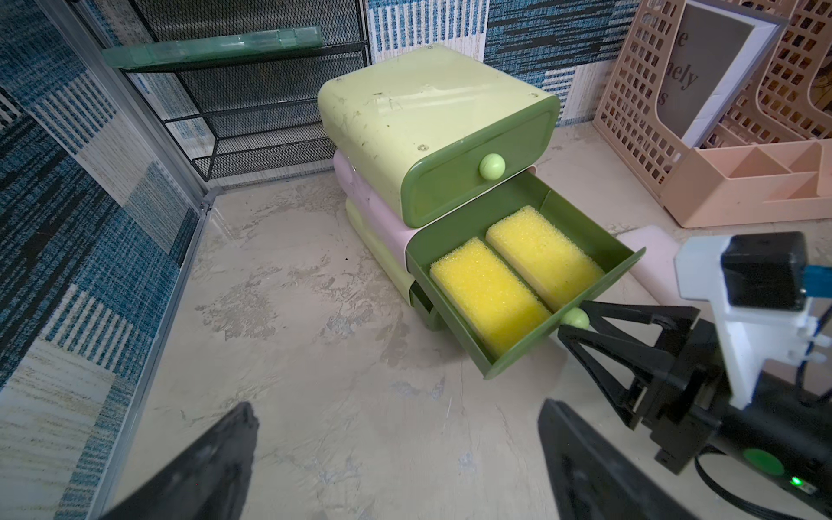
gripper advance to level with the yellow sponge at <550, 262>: 9 inches
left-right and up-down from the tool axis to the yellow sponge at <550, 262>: Right by 7 inches, down by 3 inches
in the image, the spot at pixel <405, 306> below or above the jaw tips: Above
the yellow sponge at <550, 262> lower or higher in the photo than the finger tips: Higher
